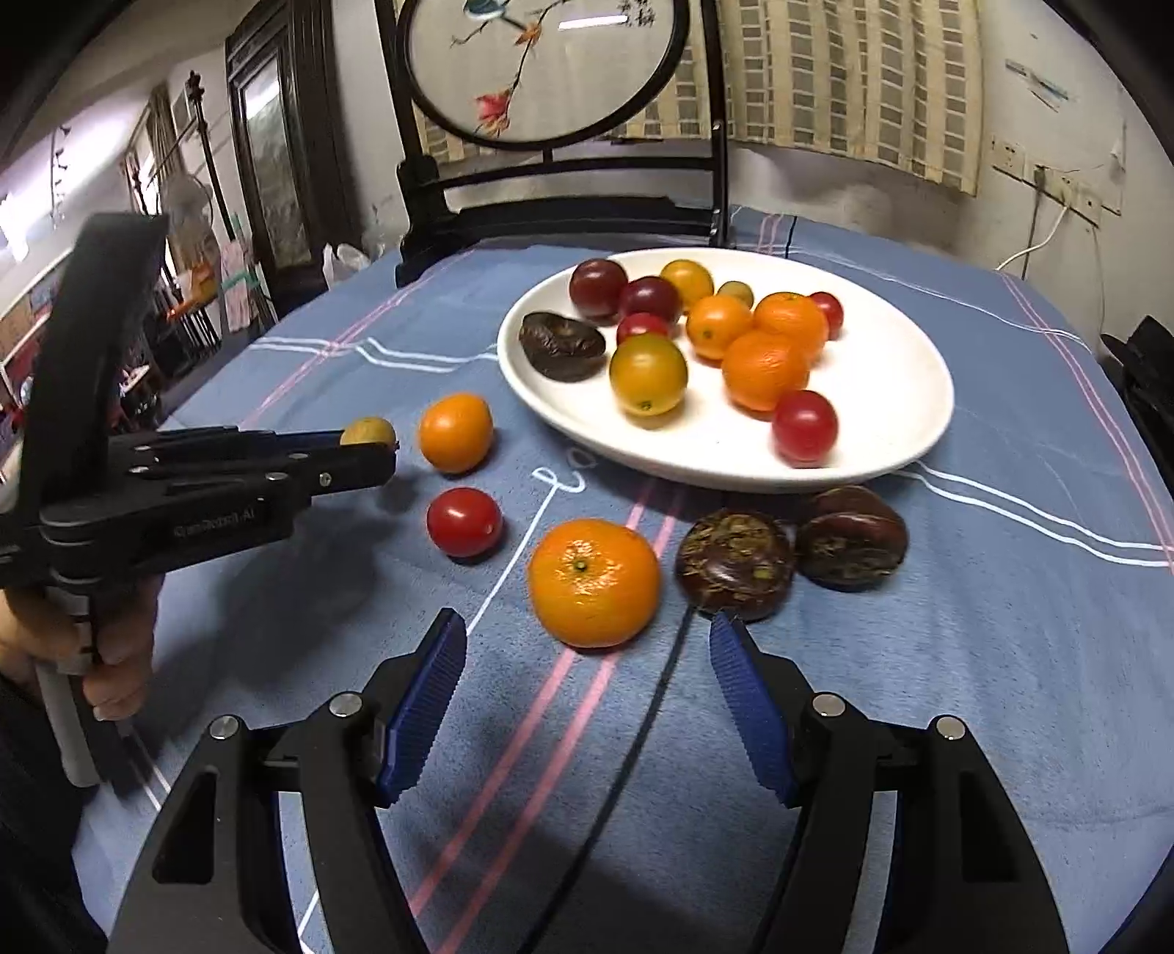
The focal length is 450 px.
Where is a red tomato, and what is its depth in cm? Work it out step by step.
Position in the image: (462, 518)
Edges: (431, 538), (496, 505)
Span in the image = √((496 - 431)² + (538 - 505)²) = 73 px
True span ≈ 2.9 cm
Distance from the camera = focal length · true span / span in the image = 450 · 2.9 / 73 = 17.9 cm
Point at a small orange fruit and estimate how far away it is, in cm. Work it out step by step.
Position in the image: (593, 574)
Edges: (528, 583), (659, 583)
Span in the image = 659 - 528 = 131 px
True span ≈ 4.1 cm
Distance from the camera = focal length · true span / span in the image = 450 · 4.1 / 131 = 14.1 cm
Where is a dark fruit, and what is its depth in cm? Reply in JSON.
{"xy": [735, 561], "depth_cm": 14.3}
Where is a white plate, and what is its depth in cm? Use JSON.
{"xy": [886, 382], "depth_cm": 21.7}
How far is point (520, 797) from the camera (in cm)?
11.5
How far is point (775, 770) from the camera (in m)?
0.07
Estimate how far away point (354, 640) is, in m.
0.16
